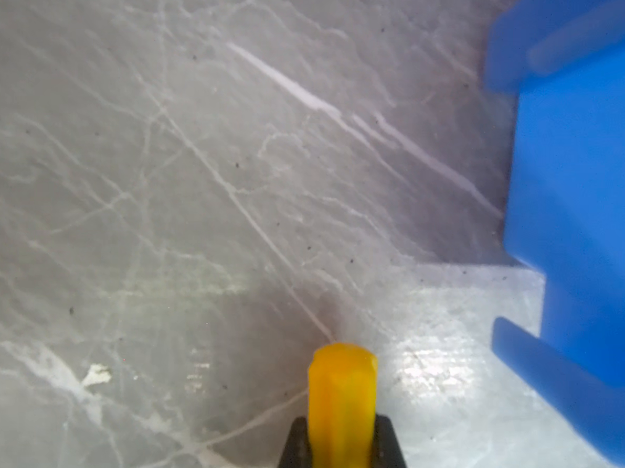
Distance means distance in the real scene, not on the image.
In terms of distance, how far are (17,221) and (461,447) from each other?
0.456ft

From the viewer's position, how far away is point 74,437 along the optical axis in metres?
0.11

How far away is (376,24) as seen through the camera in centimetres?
9.0

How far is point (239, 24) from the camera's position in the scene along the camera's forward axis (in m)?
0.09

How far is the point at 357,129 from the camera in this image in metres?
0.09

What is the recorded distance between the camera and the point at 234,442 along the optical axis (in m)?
0.11

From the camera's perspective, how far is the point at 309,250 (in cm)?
9.8

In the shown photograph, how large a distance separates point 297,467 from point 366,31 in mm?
98

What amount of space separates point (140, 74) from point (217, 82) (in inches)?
0.74

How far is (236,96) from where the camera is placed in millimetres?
93

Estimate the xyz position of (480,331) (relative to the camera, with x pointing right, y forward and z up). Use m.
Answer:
(0.051, 0.102, -0.027)

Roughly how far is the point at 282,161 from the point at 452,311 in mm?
64

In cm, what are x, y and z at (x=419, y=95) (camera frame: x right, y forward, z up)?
(2.9, 9.2, 3.5)

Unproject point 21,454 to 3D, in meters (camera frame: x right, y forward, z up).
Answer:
(-0.081, 0.106, -0.058)

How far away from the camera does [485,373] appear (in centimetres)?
10.3

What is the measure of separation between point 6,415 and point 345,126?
0.12 metres

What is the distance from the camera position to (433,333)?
0.10m
